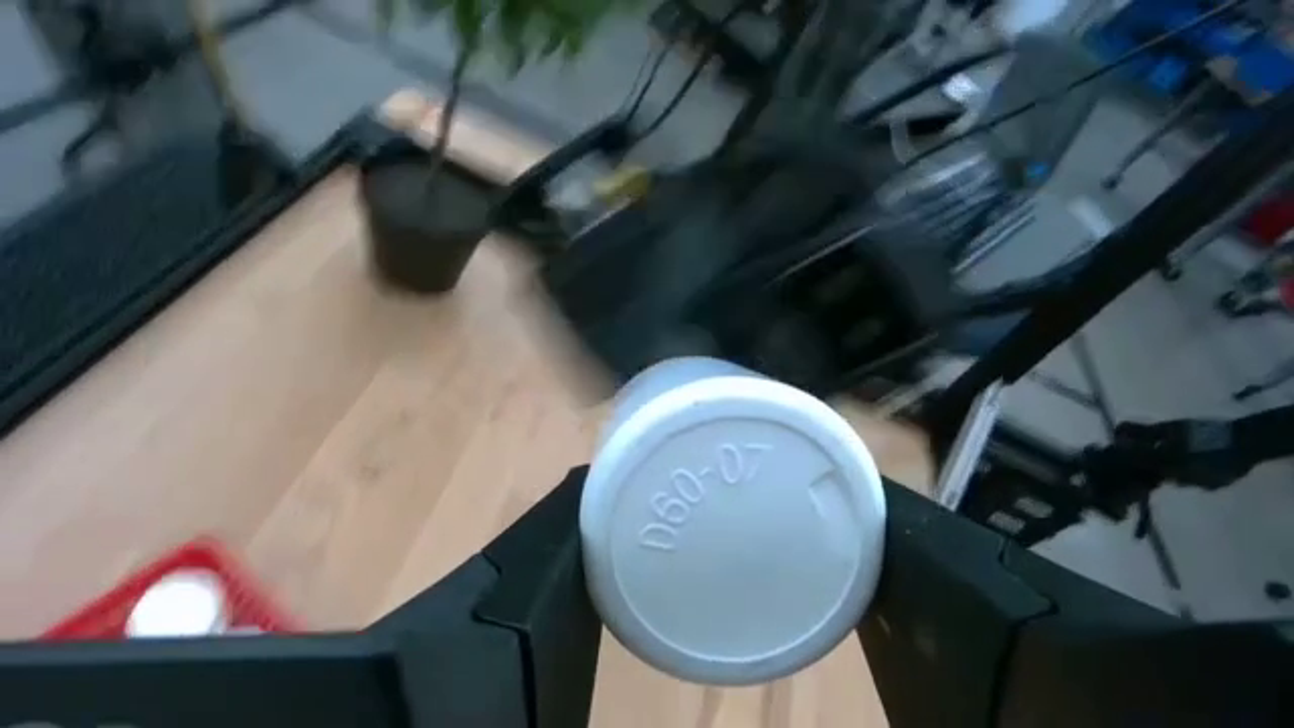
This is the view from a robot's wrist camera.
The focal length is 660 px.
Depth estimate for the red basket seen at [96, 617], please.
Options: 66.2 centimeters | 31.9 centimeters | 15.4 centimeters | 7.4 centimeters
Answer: 31.9 centimeters
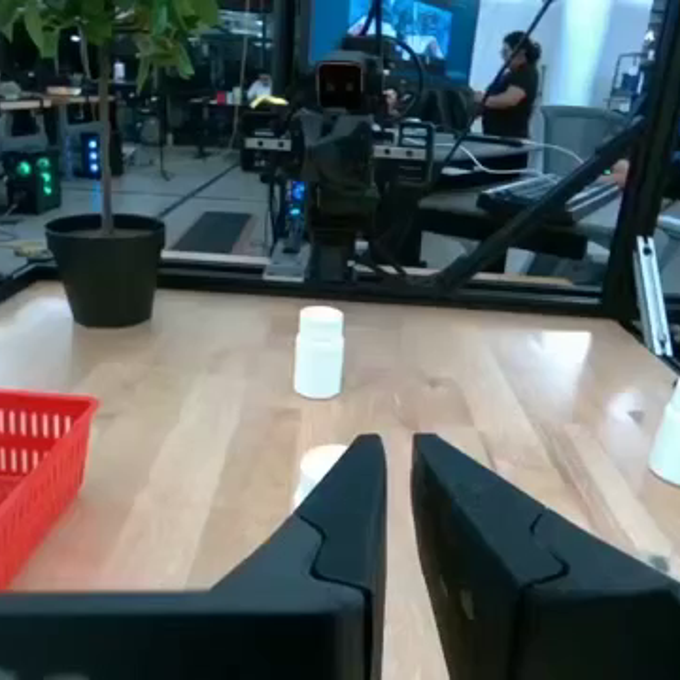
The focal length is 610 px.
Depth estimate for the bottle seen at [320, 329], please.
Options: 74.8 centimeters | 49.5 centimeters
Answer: 49.5 centimeters
